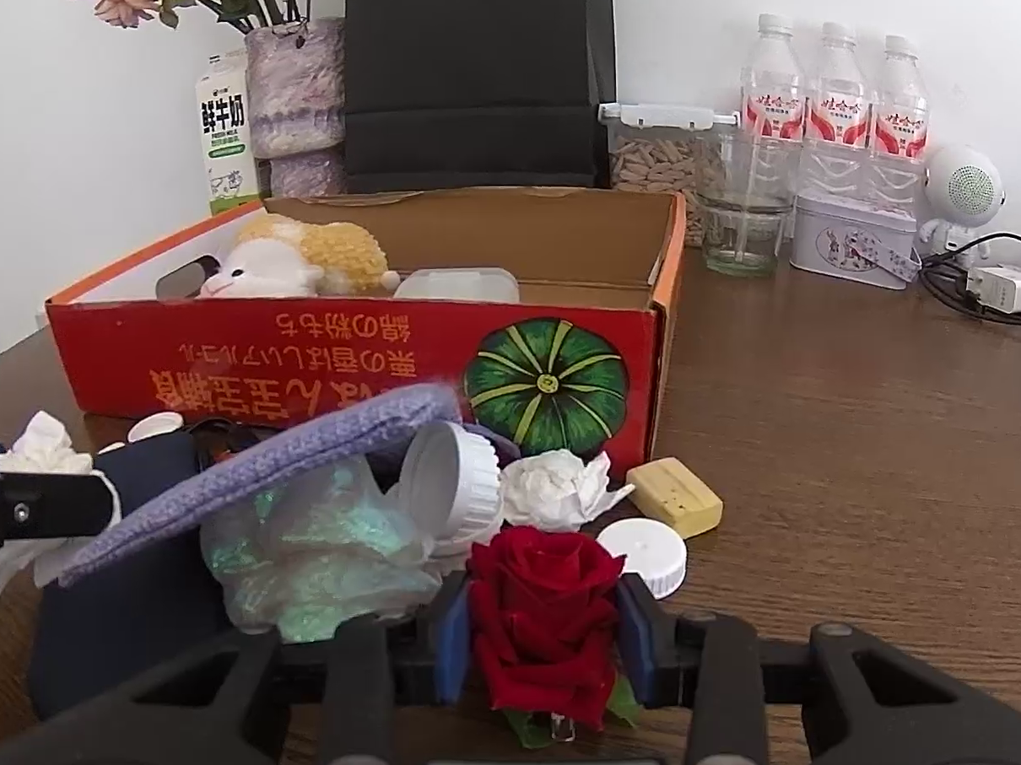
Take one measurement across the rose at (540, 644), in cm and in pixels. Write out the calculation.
Physical size ≈ 3.8 cm
Endpoints: (536, 711), (547, 532)
Size in pixels = √((547 − 536)² + (711 − 532)²) = 179 px
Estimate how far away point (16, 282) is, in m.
1.002
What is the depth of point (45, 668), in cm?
12.6
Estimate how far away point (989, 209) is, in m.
0.453
